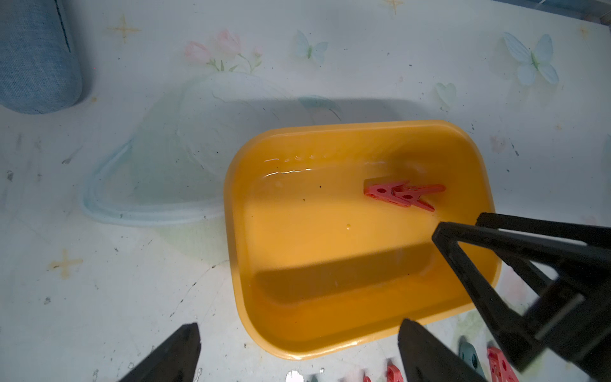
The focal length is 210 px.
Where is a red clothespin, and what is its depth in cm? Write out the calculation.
Location: (395, 193)
Opposite edges: (401, 206), (406, 181)
Size in pixels = sqrt((406 - 401)^2 + (206 - 181)^2) = 25 px
Actual size: about 2.9 cm
Distance = focal length * actual size / size in pixels = 210 * 2.9 / 25 = 24.4 cm
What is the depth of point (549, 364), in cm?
28.4
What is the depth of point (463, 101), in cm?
30.0
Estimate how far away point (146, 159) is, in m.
0.206
